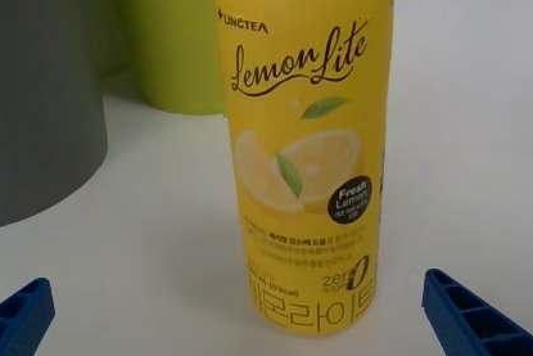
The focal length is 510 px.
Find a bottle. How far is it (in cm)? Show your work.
Location: (307, 103)
Opposite edges: (221, 70), (389, 70)
Size in pixels = 389 - 221 = 168 px
Actual size ≈ 6.0 cm
Depth = focal length * actual size / size in pixels = 510 * 6.0 / 168 = 18.2 cm
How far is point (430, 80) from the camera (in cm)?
44.5
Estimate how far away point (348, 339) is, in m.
0.225
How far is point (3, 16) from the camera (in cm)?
26.8
